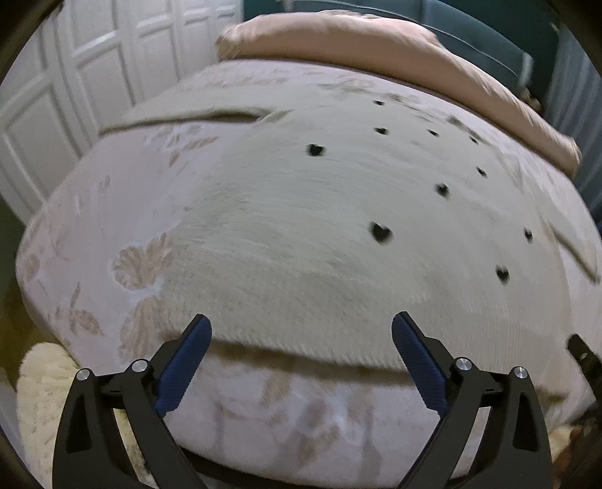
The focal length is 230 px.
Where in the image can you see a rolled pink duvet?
(376, 49)

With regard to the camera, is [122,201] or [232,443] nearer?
[232,443]

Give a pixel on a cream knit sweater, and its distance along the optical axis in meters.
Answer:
(301, 226), 0.197 meters

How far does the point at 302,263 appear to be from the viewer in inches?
7.00

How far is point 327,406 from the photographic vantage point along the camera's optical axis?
131mm

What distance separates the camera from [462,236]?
0.20 metres

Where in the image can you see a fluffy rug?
(38, 395)

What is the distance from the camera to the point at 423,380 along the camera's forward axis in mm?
72

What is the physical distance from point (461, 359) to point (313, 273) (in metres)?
0.12

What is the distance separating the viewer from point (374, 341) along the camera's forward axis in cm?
15.2

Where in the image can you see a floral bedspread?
[94,263]

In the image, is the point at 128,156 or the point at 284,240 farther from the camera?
the point at 128,156

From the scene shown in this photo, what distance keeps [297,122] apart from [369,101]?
0.658 feet

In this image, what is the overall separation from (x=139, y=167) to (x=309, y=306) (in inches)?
11.27

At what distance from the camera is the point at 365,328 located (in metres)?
0.16

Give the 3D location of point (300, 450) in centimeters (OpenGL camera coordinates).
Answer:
(-0.1, -13.1, -11.3)

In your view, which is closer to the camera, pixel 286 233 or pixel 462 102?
pixel 286 233

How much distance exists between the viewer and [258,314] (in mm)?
155

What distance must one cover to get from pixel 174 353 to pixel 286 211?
15.4 cm

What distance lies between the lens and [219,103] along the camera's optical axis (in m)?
0.35

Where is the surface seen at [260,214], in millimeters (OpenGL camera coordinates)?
(-36, 33, -200)
